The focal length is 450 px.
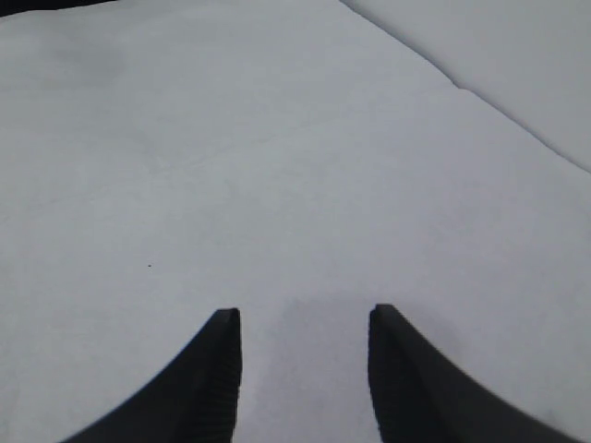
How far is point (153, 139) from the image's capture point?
13.43 inches

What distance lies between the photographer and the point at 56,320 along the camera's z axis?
0.785 ft

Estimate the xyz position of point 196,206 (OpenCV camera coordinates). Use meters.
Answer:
(-0.068, 0.003, 0.297)

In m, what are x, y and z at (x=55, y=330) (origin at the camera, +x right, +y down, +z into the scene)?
(-0.125, 0.066, 0.235)

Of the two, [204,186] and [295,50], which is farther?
[295,50]

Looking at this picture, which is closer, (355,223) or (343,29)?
(355,223)

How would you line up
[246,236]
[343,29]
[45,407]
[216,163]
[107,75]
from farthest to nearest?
[343,29] → [107,75] → [216,163] → [246,236] → [45,407]

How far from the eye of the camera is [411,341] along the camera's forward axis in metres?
0.096

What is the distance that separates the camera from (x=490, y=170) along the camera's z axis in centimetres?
33.0

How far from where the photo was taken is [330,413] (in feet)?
0.692

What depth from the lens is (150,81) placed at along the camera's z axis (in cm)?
39.4

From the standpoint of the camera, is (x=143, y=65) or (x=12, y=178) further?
(x=143, y=65)

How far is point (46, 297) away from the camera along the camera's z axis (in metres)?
0.248

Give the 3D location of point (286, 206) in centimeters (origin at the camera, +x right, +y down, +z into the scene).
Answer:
(-0.9, 0.3, 30.0)

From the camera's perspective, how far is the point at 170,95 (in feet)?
1.250

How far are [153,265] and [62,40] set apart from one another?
293 mm

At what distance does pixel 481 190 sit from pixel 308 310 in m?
0.153

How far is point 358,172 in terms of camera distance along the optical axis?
324mm

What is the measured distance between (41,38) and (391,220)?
377 mm

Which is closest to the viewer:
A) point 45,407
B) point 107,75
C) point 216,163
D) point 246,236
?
point 45,407

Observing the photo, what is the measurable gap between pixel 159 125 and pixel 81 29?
0.183 metres

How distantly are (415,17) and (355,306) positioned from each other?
283mm

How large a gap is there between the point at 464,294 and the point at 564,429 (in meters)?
0.077
